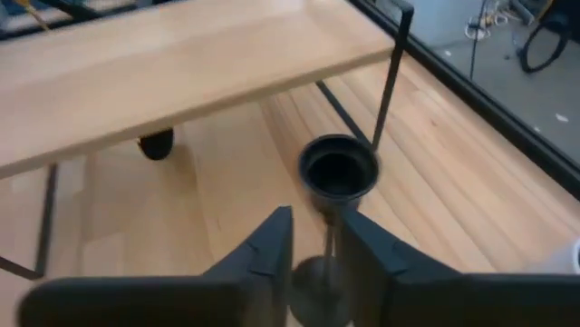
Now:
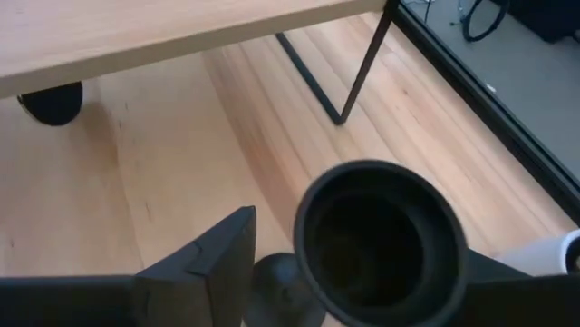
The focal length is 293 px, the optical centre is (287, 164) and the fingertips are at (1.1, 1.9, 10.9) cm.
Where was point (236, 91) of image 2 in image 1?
[285, 130]
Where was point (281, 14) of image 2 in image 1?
[314, 69]
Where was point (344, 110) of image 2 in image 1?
[374, 139]
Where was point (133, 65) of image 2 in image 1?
[206, 114]
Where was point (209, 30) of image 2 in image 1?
[260, 85]
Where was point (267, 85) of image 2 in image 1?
[311, 124]
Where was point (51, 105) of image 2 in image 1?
[154, 146]
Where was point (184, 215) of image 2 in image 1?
[244, 227]
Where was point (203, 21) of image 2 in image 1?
[258, 80]
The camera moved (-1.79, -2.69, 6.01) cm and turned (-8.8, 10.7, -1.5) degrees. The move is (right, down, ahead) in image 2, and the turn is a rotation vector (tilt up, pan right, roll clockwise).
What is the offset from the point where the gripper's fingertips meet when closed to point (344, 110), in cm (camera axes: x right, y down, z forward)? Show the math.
In image 1: (374, 139)
Lens distortion: small
Corrected for the turn = (374, 139) rotated by (8.8, -10.7, 1.5) degrees = (319, 96)
Parallax in x = 319 - 344 = -25 px
Pixels from centre = 319 - 287 = 32 px
Depth = (focal length * move right - pixels from centre * move ahead) / parallax = (293 * (-1.79) - 32 * 6.01) / (-25) = (-524.47 - 192.32) / (-25) = -716.79 / (-25) = 28.7 cm
Right of the camera = (x - centre x) * depth / focal length = (344 - 287) * 28.7 / 293 = 5.6 cm
Down from the camera = (y - centre y) * depth / focal length = (110 - 164) * 28.7 / 293 = -5.3 cm
From the fingertips = (right, down, depth) - fingertips = (5.6, -5.3, 28.7) - (1.1, 1.9, 10.9) = (4.5, -7.2, 17.8) cm
Would closing now pinch that exact spot? no
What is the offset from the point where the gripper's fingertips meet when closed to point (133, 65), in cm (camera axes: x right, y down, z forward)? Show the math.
In image 1: (206, 114)
Lens distortion: small, but the point shifts too little to triangulate reliably
Depth by eye ≈ 15.0 cm
Right of the camera = (x - centre x) * depth / focal length = (133 - 287) * 15.0 / 293 = -7.9 cm
Down from the camera = (y - centre y) * depth / focal length = (65 - 164) * 15.0 / 293 = -5.1 cm
From the fingertips = (right, down, depth) - fingertips = (-7.9, -5.1, 15.0) - (1.1, 1.9, 10.9) = (-9.0, -7.0, 4.1) cm
Would closing now pinch that exact spot? no
